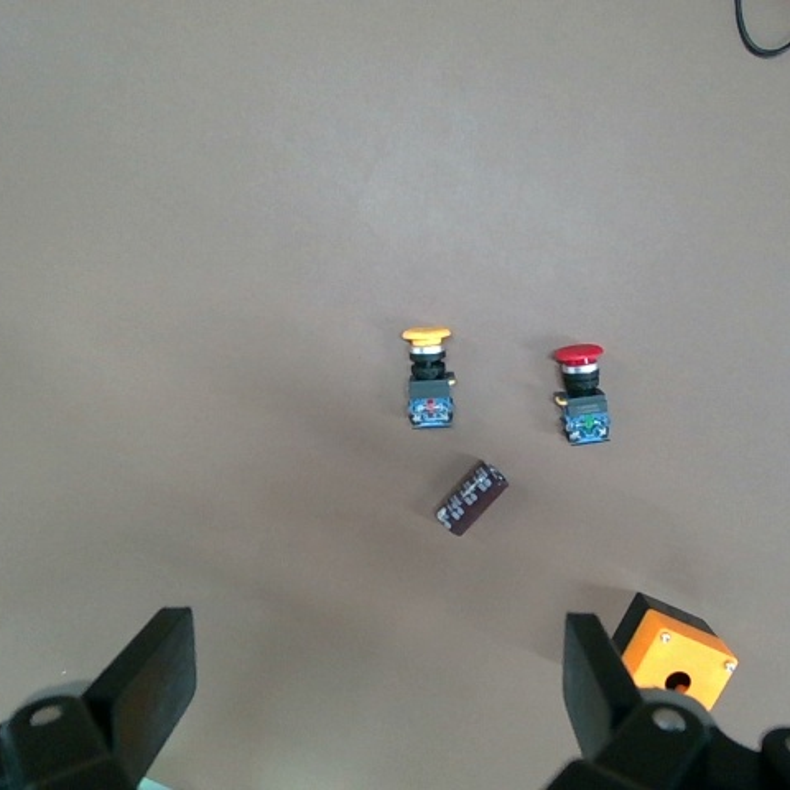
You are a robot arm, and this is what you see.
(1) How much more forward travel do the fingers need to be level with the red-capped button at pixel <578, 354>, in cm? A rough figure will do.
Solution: 35 centimetres.
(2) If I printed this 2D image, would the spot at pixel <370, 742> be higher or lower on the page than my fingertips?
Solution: Lower.
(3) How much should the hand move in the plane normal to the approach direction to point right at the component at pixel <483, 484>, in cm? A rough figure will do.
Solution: Right: 6 centimetres; down: 5 centimetres.
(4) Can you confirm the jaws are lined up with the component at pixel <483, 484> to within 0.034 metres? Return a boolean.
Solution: False
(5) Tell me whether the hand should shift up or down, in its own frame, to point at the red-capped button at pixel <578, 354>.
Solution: Up.
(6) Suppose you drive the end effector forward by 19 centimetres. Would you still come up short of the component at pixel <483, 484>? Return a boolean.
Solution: True
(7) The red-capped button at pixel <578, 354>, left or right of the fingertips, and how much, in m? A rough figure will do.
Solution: Right: 0.13 metres.
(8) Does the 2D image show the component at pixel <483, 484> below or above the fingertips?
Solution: Above.
